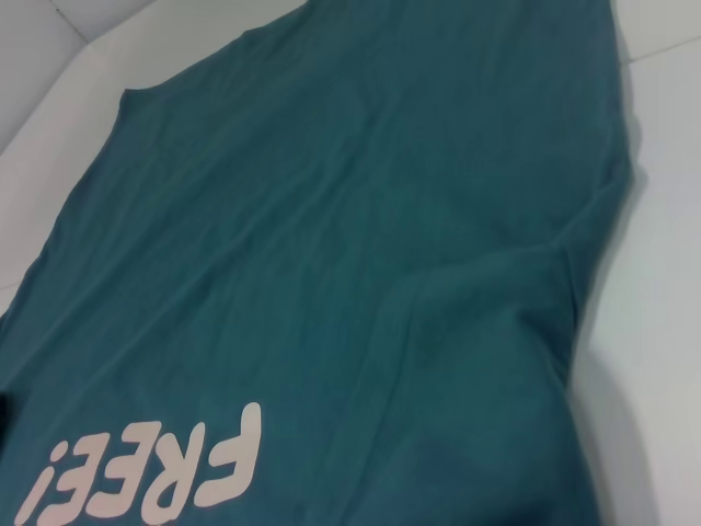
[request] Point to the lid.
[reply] I can't spot any lid.
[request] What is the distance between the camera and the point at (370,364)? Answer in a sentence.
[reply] It's roughly 30 cm from the lens.
